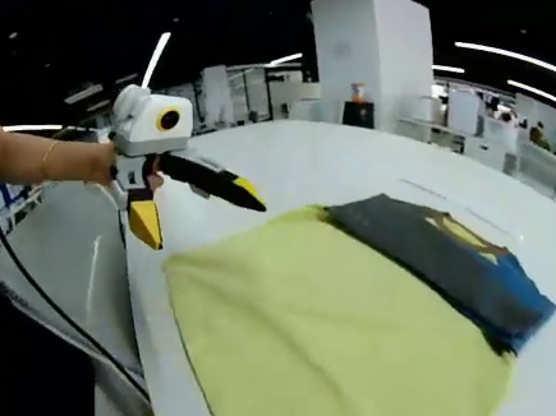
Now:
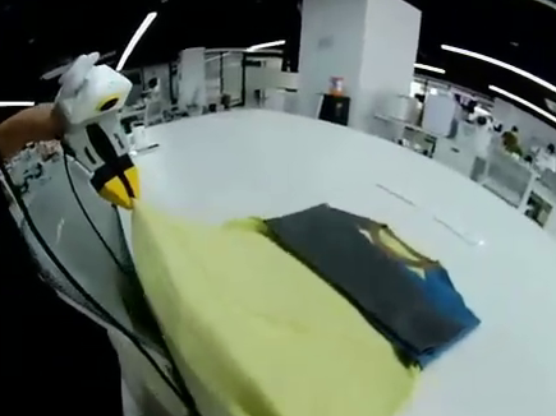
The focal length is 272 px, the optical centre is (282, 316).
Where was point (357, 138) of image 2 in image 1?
[389, 139]
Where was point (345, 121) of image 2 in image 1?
[372, 127]
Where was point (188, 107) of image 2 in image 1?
[216, 124]
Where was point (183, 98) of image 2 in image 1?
[210, 116]
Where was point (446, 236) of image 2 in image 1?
[488, 232]
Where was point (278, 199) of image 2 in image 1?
[293, 202]
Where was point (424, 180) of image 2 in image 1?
[458, 175]
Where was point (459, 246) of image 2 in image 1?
[503, 243]
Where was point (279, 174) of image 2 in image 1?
[297, 176]
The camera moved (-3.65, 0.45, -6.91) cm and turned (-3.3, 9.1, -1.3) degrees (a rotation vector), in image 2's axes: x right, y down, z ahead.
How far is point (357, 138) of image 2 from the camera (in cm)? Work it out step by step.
Same point in image 1: (389, 139)
Lens distortion: too large to triangulate
Depth by eye: about 98.8 cm
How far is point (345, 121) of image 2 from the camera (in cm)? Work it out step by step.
Same point in image 1: (372, 127)
Lens distortion: too large to triangulate
Depth by eye: about 230.2 cm
